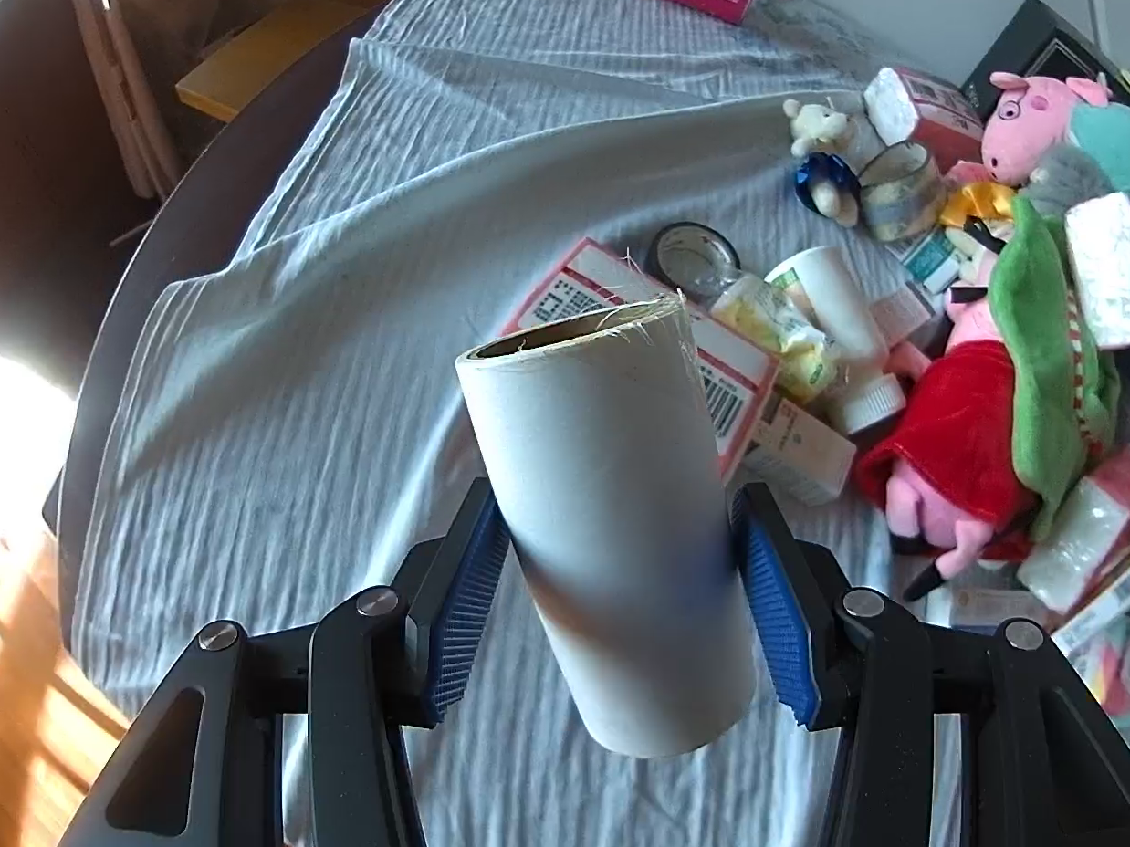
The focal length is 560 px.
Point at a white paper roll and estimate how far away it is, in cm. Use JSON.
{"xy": [590, 422], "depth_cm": 9.2}
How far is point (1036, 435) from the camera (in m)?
0.21
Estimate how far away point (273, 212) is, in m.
0.29
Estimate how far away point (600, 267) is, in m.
0.27
